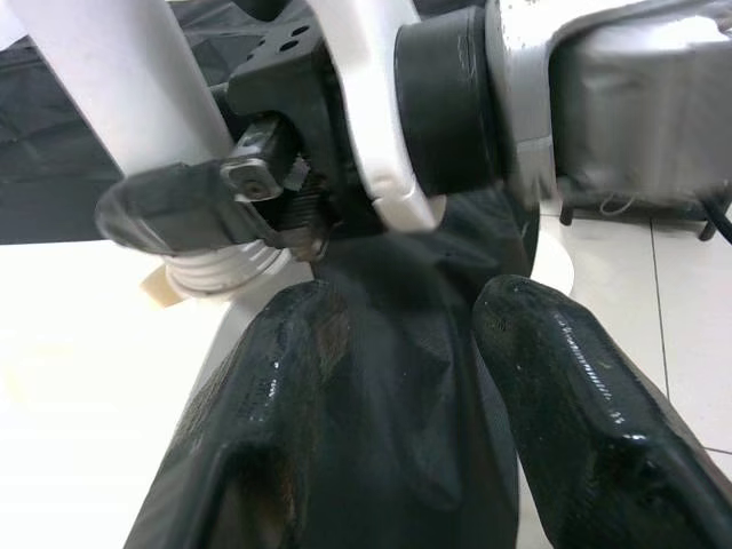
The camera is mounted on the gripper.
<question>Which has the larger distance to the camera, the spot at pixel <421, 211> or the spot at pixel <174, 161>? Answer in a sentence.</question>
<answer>The spot at pixel <174, 161> is the farther one.</answer>
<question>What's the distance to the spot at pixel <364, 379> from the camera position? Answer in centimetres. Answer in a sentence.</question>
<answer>The depth is 17.5 centimeters.</answer>
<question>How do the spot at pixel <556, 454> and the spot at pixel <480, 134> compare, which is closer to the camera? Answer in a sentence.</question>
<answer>It looks like the spot at pixel <556, 454> is nearer.</answer>
